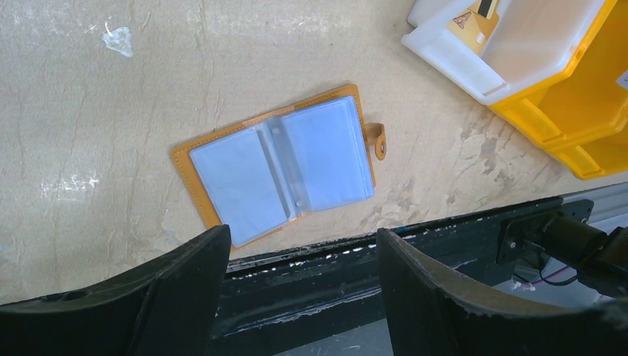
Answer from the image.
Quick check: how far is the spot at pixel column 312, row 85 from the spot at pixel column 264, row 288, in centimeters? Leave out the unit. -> 19.6
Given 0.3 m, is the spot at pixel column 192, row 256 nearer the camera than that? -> Yes
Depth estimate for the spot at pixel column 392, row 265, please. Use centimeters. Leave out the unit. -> 11.5
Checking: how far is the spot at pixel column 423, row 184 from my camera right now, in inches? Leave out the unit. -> 13.9
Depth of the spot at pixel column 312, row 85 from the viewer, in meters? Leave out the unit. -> 0.261
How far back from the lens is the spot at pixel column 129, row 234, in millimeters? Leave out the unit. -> 244
